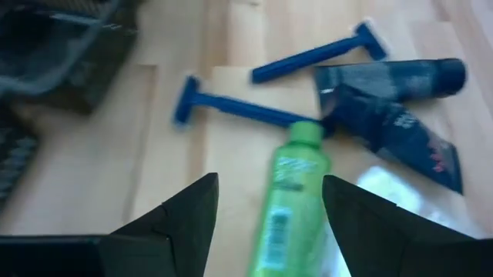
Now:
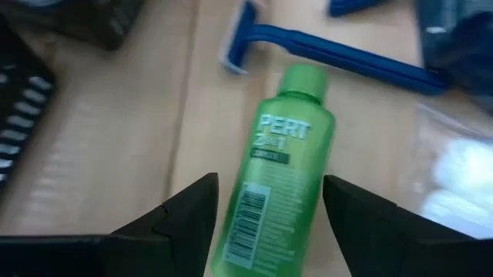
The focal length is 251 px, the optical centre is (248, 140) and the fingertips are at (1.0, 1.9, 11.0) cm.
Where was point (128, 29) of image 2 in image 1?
[99, 99]
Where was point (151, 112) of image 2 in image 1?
[116, 161]
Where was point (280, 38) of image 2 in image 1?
[212, 102]
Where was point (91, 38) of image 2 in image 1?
[70, 106]
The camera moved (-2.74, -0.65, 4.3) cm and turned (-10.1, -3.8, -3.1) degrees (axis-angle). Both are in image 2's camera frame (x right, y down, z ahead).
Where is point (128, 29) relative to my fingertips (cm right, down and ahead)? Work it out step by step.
In image 1: (99, 99)
Lens distortion: small
Without the rotation = (99, 99) rotated by (10.1, 3.8, 3.1) degrees = (118, 46)
Shift in y = 46 - 29 = 17 px
Pixels from centre = 46 - 140 = -94 px
Depth = (focal length * move down - pixels from centre * move ahead) / shift = (251 * (-0.65) - (-94) * 4.3) / 17 = (-163.15 - (-404.2)) / 17 = 241.05 / 17 = 14.2 cm
Right of the camera ≈ -6.9 cm
Down from the camera ≈ -6.4 cm
Offset = (right, down, depth) - fingertips = (-6.9, -6.4, 14.2) - (1.0, 1.9, 11.0) = (-7.9, -8.3, 3.2) cm
Between the fingers? no
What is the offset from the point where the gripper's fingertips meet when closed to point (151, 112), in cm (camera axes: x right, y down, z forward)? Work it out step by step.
In image 1: (116, 161)
Lens distortion: small
Without the rotation = (116, 161) rotated by (10.1, 3.8, 3.1) degrees = (136, 110)
Shift in x = 136 - 151 = -15 px
Pixels from centre = 136 - 248 = -112 px
Depth = (focal length * move right - pixels from centre * move ahead) / shift = (251 * (-2.74) - (-112) * 4.3) / (-15) = (-687.74 - (-481.6)) / (-15) = -206.14 / (-15) = 13.7 cm
Right of the camera = (x - centre x) * depth / focal length = (151 - 248) * 13.7 / 251 = -5.3 cm
Down from the camera = (y - centre y) * depth / focal length = (112 - 140) * 13.7 / 251 = -1.5 cm
Offset = (right, down, depth) - fingertips = (-5.3, -1.5, 13.7) - (1.0, 1.9, 11.0) = (-6.3, -3.4, 2.7) cm
Between the fingers? no
